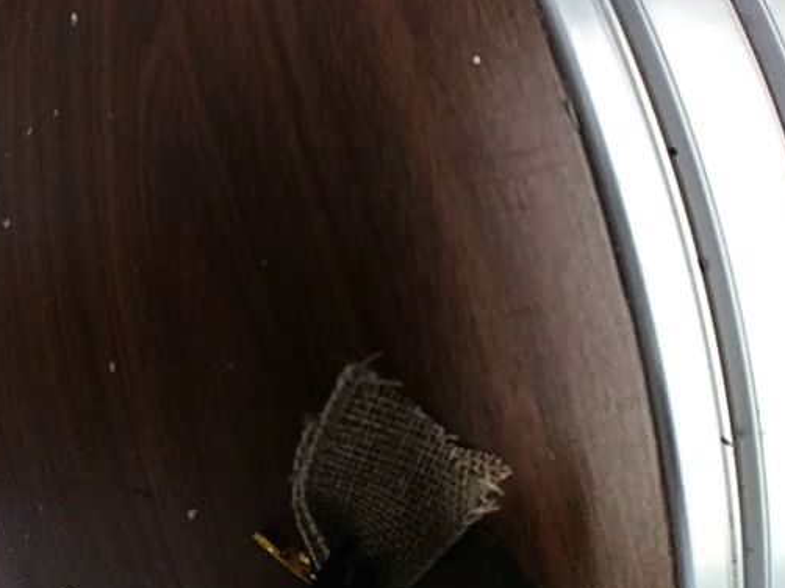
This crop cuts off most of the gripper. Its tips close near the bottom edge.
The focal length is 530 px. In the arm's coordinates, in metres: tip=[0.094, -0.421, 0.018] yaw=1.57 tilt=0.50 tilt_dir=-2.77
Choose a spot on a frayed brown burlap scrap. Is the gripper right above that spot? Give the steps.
Frayed brown burlap scrap: pixel (390, 479)
Where the gripper would land: (426, 556)
Offset right in the image ≈ -0.007 m
Offset up in the image ≈ 0.016 m
Image right, in the arm's axes = (cos(yaw), sin(yaw)) = (cos(1.57), sin(1.57)) = (0.001, 1.000)
Image up, in the arm's axes = (-sin(yaw), cos(yaw)) = (-1.000, 0.001)
Move = offset right × image right + offset up × image up = -0.007 × (0.001, 1.000) + 0.016 × (-1.000, 0.001) = (-0.016, -0.007) m
Target = tip + move = (0.094, -0.421) + (-0.016, -0.007) = (0.078, -0.428) m
Distance to move = √((-0.016)² + (-0.007)²) = 0.017 m
Lined up (within 0.02 m)? 0.017 < 0.02, so yes
